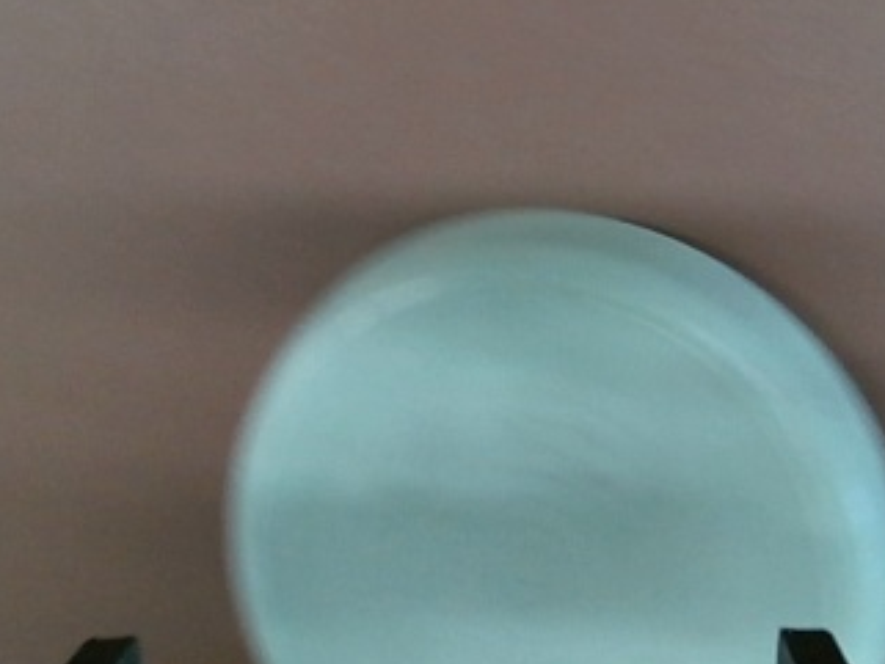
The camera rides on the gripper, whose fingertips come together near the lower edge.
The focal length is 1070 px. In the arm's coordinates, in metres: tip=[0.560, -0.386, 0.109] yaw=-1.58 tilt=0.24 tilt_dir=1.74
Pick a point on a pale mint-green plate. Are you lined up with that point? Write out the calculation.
Pale mint-green plate: pixel (552, 469)
Where the gripper would land: (592, 441)
Error right in the picture ≈ -0.011 m
Error up in the picture ≈ -0.008 m
Picture right, in the arm's axes = (cos(yaw), sin(yaw)) = (cos(-1.58), sin(-1.58)) = (-0.009, -1.000)
Picture up, in the arm's axes = (-sin(yaw), cos(yaw)) = (1.000, -0.009)
Move = error right × picture right + error up × picture up = -0.011 × (-0.009, -1.000) + (-0.008) × (1.000, -0.009) = (-0.008, 0.011) m
New position = tip + move = (0.560, -0.386) + (-0.008, 0.011) = (0.552, -0.375) m
Distance to move = √((-0.008)² + 0.011²) = 0.014 m
Lined up (within 0.02 m)? 0.014 < 0.02, so yes
